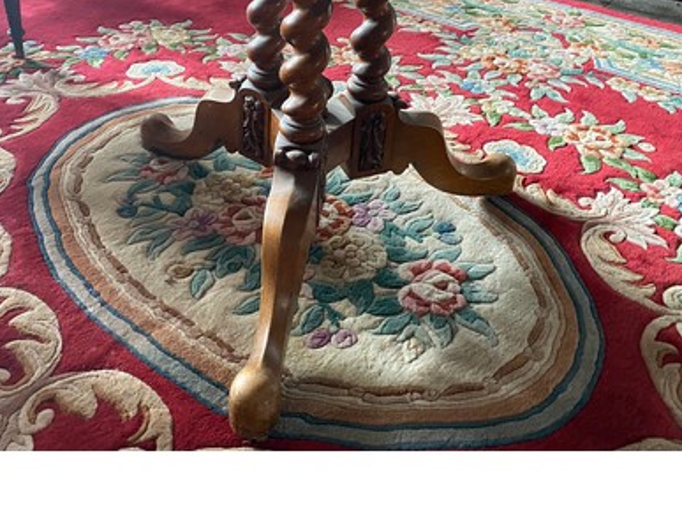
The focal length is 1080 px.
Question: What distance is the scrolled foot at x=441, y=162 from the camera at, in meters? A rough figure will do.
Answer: Roughly 2.1 metres from the viewpoint.

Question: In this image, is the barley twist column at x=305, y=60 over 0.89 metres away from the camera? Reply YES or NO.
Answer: YES

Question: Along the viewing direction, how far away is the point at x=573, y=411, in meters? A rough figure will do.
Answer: Depth: 1.7 metres.

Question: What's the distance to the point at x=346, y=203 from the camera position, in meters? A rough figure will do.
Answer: It's roughly 2.1 metres from the lens.

